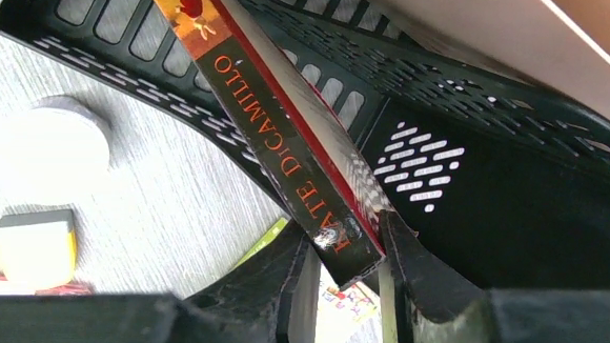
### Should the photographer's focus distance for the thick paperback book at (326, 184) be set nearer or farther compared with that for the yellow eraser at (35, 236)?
nearer

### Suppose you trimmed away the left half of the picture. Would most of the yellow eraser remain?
no

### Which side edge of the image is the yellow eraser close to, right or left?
left

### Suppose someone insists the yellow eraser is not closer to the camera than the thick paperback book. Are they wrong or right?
right

